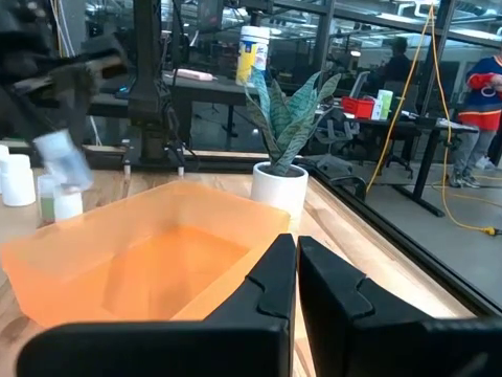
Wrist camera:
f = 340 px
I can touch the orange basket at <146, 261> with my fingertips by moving 156 millimeters left, 168 millimeters down and 253 millimeters forward.
